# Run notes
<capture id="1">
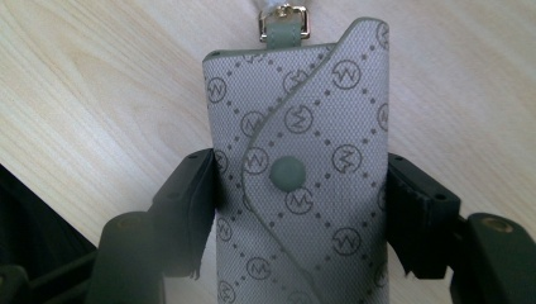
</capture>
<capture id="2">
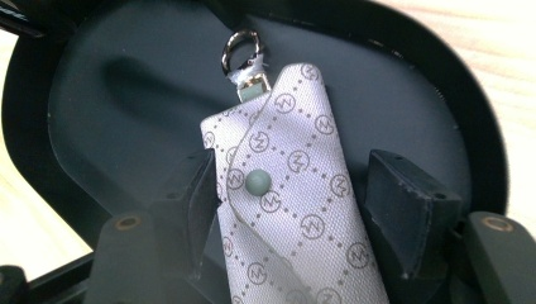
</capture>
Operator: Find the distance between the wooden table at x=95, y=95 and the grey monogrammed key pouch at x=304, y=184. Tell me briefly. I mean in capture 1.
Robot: Around 11.0 cm, point to point.
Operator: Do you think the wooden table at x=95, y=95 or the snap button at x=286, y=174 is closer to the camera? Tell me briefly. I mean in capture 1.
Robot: The snap button is closer to the camera.
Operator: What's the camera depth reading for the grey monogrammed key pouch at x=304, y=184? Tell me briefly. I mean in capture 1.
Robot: Close to 8.0 cm.
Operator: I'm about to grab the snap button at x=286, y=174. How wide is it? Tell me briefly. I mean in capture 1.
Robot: Maybe 1.0 cm.
